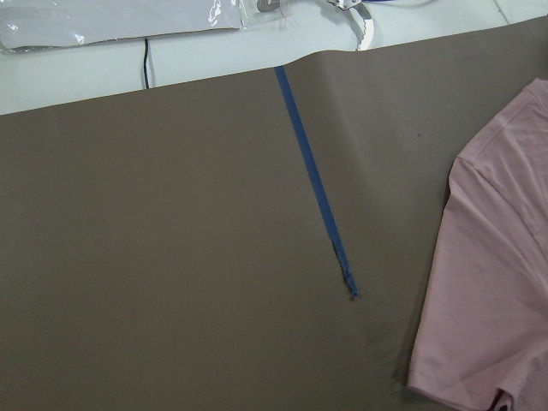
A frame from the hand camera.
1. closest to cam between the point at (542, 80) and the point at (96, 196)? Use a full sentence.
Of the point at (542, 80) and the point at (96, 196), the lower depth value goes to the point at (96, 196).
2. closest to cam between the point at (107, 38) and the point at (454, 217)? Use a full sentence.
Of the point at (107, 38) and the point at (454, 217), the lower depth value goes to the point at (454, 217).
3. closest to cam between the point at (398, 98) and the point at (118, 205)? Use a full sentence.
Of the point at (398, 98) and the point at (118, 205), the lower depth value goes to the point at (118, 205).
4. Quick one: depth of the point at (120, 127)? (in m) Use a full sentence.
Along the camera's viewing axis, the point at (120, 127) is 0.391 m out.
